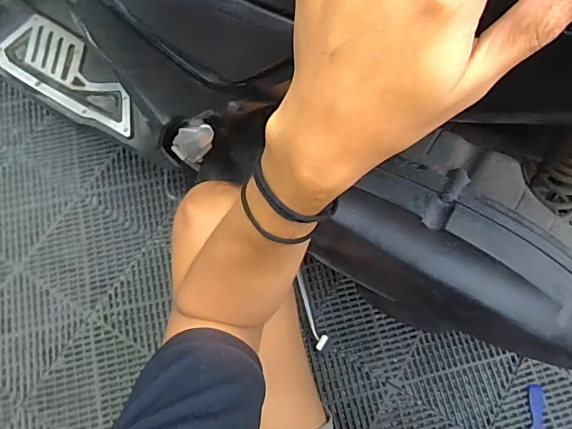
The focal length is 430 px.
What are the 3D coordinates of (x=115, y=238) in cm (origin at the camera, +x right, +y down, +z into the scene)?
(-37.0, 5.6, 98.0)

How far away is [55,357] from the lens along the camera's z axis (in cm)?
88.2

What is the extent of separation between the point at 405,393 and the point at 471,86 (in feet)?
2.549

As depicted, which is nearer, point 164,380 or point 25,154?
point 164,380

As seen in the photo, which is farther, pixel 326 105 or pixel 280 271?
pixel 280 271

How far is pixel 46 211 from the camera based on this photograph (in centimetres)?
101.6

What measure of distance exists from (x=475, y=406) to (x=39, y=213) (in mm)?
1016

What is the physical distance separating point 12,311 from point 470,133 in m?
0.941

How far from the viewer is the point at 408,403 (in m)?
0.811

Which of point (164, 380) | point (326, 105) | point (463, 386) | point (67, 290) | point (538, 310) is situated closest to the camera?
point (326, 105)

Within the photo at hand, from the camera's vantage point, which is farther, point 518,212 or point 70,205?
point 70,205

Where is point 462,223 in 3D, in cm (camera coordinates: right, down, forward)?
(15.5, 0.8, 36.9)

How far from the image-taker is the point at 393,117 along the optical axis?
0.606 feet

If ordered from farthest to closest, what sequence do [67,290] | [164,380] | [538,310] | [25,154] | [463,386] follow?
[25,154]
[67,290]
[463,386]
[538,310]
[164,380]

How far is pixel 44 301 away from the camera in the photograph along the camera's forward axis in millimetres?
927

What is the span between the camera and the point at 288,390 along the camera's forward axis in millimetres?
473

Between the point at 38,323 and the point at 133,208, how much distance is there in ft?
0.992

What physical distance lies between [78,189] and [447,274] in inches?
35.45

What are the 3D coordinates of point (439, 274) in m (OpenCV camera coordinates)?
(0.141, 0.055, 0.385)

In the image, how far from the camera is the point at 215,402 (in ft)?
0.888

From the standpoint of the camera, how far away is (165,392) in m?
0.274

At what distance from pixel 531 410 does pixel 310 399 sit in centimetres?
56.0

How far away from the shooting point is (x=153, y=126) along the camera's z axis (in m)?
0.533
